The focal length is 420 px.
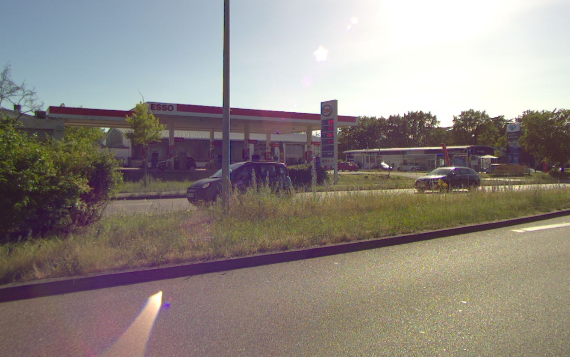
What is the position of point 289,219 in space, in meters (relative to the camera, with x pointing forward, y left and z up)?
(7.85, -0.06, -0.72)

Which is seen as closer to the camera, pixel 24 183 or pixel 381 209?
pixel 24 183

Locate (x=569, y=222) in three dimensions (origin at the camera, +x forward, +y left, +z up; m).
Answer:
(10.20, -6.51, -0.95)

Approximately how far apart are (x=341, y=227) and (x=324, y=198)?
8.76ft

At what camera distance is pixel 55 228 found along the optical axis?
20.5 ft

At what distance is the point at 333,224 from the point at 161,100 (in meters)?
29.7

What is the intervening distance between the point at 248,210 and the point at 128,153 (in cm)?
5105

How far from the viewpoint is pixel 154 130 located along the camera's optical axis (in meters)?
25.3

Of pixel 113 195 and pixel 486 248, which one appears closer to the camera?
pixel 486 248

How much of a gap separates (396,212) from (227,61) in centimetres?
469

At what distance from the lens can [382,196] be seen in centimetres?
1122

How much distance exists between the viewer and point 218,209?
8426 millimetres

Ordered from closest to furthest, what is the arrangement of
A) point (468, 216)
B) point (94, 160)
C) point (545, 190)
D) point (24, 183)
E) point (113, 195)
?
point (24, 183), point (94, 160), point (113, 195), point (468, 216), point (545, 190)

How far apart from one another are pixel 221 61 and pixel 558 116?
187 feet

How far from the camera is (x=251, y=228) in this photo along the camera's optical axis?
22.2 ft

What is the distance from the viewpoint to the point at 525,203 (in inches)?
491

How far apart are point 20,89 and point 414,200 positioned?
830 inches

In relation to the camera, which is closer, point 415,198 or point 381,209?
point 381,209

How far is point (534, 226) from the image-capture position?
31.0 feet

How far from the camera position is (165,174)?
3093 cm

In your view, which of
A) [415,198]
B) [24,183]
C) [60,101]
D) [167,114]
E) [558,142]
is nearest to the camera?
[24,183]

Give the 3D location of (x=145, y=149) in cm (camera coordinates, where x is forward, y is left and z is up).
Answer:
(4531, 1542, 309)

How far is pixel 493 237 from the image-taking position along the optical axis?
26.4ft
